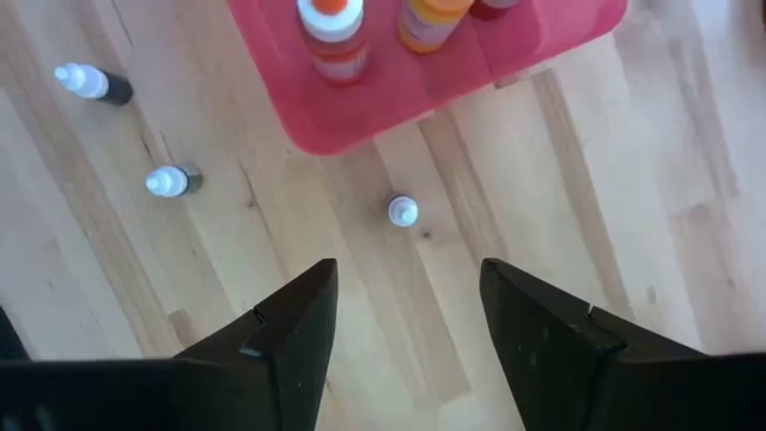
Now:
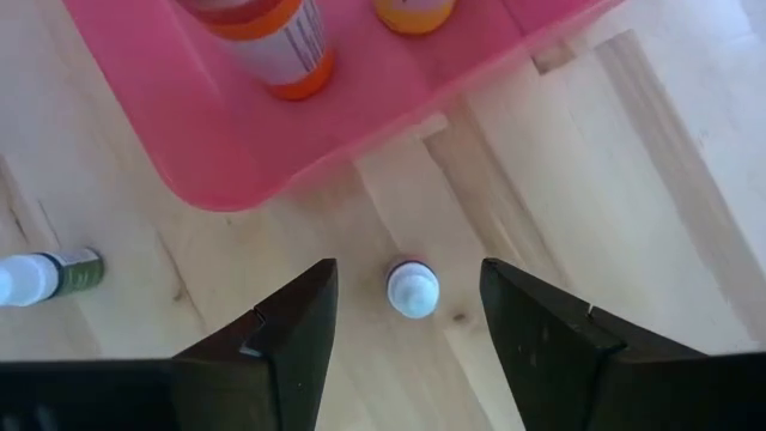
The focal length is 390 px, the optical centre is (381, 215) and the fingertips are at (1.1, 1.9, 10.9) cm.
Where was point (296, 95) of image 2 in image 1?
[344, 85]
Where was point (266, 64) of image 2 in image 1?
[338, 72]
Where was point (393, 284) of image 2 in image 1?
[392, 206]
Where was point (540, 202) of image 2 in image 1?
[484, 171]
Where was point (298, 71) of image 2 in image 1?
[352, 75]
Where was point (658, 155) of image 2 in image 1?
[558, 148]
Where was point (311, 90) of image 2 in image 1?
[353, 82]
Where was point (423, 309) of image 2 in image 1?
[408, 221]
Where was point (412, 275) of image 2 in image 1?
[404, 202]
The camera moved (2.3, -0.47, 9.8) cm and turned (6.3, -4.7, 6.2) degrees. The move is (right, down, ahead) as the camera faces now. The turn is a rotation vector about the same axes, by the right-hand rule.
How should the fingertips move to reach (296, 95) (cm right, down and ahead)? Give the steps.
Same point in image 1: (344, 85)
Lens distortion: small
Corrected for the turn = (344, 85) rotated by (-6.3, 4.7, -6.2) degrees = (366, 135)
Disparity in x = 366 - 296 = 70 px
Pixels from centre = 366 - 381 = -15 px
Depth = (focal length * move right - pixels from centre * move ahead) / disparity = (390 * 2.3 - (-15) * 9.8) / 70 = (897 - (-147)) / 70 = 1044 / 70 = 14.9 cm
Right of the camera = (x - centre x) * depth / focal length = (296 - 381) * 14.9 / 390 = -3.2 cm
Down from the camera = (y - centre y) * depth / focal length = (95 - 215) * 14.9 / 390 = -4.6 cm
Offset = (right, down, depth) - fingertips = (-3.2, -4.6, 14.9) - (1.1, 1.9, 10.9) = (-4.3, -6.5, 4.0) cm
Between the fingers? no
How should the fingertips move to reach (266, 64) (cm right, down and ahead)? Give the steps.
Same point in image 1: (338, 72)
Lens distortion: small
Corrected for the turn = (338, 72) rotated by (-6.3, 4.7, -6.2) degrees = (359, 123)
Disparity in x = 359 - 266 = 93 px
Pixels from centre = 359 - 381 = -22 px
Depth = (focal length * move right - pixels from centre * move ahead) / disparity = (390 * 2.3 - (-22) * 9.8) / 93 = (897 - (-215.6)) / 93 = 1112.6 / 93 = 12.0 cm
Right of the camera = (x - centre x) * depth / focal length = (266 - 381) * 12.0 / 390 = -3.5 cm
Down from the camera = (y - centre y) * depth / focal length = (64 - 215) * 12.0 / 390 = -4.6 cm
Offset = (right, down, depth) - fingertips = (-3.5, -4.6, 12.0) - (1.1, 1.9, 10.9) = (-4.6, -6.5, 1.1) cm
Between the fingers? no
